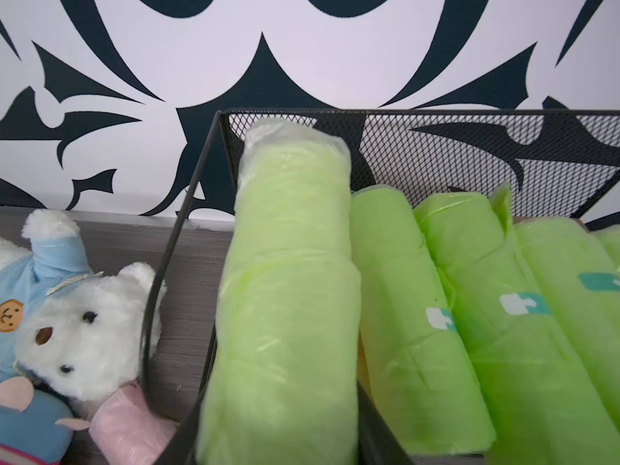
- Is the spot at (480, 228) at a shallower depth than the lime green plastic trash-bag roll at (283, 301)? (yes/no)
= No
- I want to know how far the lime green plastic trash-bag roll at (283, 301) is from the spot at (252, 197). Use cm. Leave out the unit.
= 4.4
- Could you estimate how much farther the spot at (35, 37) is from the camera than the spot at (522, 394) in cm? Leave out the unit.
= 13.0
